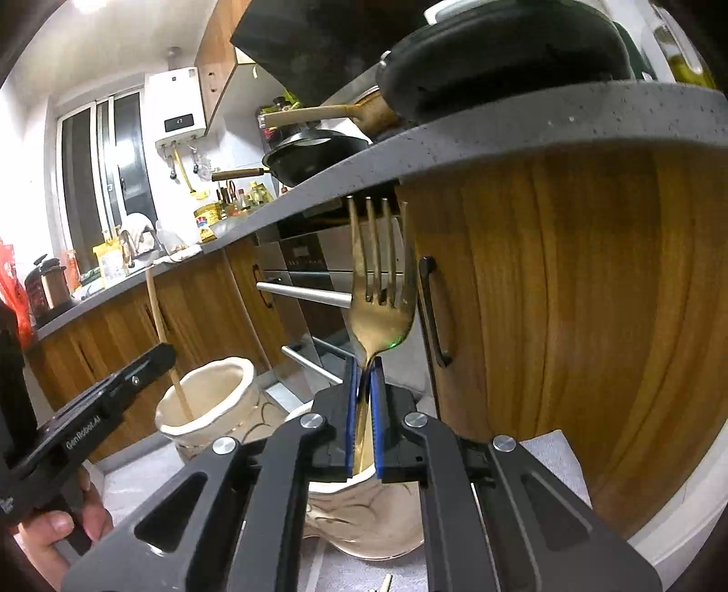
For this image, is the grey cloth near (559, 460) less than 9 centimeters away from the camera? Return a boolean.
false

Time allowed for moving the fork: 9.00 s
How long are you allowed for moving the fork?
9.00 s

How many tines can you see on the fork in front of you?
The fork has four tines.

Find the difference in distance from the camera, pixel (190, 348) versus the gold fork near (382, 290). Reply in plain English.
Close to 94.2 centimeters.

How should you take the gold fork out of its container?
Grip the fork firmly by its handle and lift it straight up so the container doesn't tip over.

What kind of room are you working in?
A kitchen

Please estimate how far the grey cloth near (559, 460) lies from pixel (219, 159). Reply in plain English.
Roughly 201.8 centimeters in a straight line.

Of pixel (265, 151) and pixel (515, 233), which has the smaller depth? Reply in plain English.
Pixel (515, 233), I think.

